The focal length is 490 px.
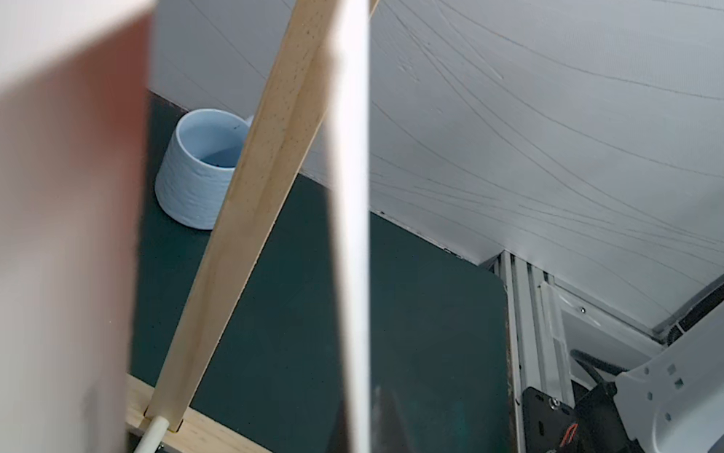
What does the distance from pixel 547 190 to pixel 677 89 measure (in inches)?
7.69

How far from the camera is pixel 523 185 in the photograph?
2.227 feet

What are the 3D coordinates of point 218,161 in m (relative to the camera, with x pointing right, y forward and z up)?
(-0.160, 0.542, 0.071)

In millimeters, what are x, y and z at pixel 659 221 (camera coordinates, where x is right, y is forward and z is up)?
(405, 669, 10)

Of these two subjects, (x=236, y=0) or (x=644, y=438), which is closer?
(x=644, y=438)

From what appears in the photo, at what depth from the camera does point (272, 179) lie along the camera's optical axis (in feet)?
0.762

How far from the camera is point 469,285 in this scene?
675 mm

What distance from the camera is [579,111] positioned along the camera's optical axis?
59.5 cm

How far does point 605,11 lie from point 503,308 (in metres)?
0.372

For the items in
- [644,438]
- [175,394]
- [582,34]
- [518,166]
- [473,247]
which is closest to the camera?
[175,394]

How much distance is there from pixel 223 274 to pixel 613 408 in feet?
1.249

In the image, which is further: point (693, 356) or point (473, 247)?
point (473, 247)

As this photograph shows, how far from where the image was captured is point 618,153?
0.620 metres

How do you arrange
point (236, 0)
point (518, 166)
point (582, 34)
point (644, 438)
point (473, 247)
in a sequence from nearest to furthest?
point (644, 438), point (582, 34), point (236, 0), point (518, 166), point (473, 247)

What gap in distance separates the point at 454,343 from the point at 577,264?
0.877 ft

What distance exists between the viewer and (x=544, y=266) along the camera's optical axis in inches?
29.88

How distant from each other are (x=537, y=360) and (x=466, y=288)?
0.386 ft

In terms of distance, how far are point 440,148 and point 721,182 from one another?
1.168ft

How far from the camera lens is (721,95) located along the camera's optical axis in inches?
21.54

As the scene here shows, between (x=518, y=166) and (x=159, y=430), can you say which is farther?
(x=518, y=166)

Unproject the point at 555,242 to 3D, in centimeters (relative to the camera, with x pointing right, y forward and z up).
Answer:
(28.5, 72.9, -1.7)

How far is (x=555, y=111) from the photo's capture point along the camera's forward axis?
0.602 metres

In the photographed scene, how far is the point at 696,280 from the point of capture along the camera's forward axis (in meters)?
0.717
